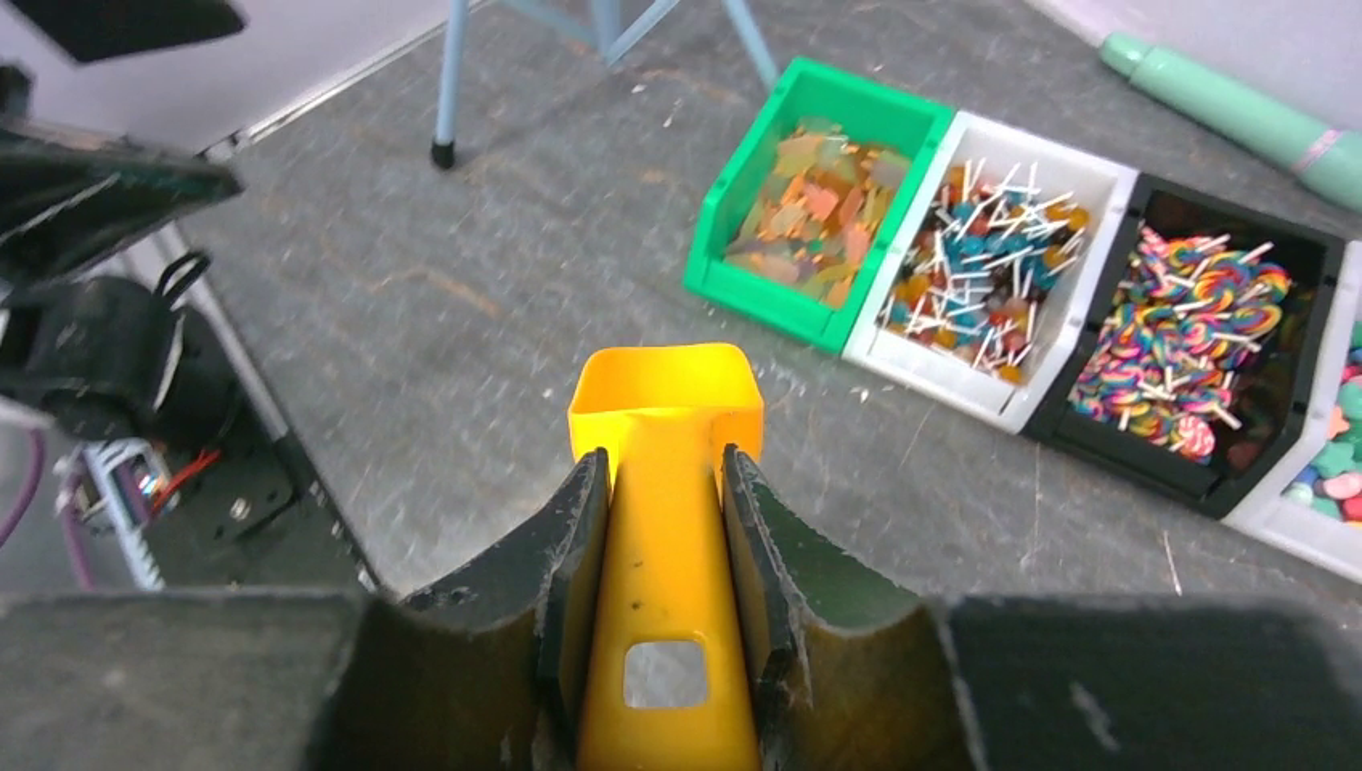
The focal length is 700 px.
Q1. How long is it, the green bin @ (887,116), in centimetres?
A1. Best guess, 18.5 centimetres.

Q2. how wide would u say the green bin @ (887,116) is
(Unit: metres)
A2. That'd be about 0.118 metres.

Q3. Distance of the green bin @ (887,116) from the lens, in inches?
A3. I'd estimate 19.3 inches.

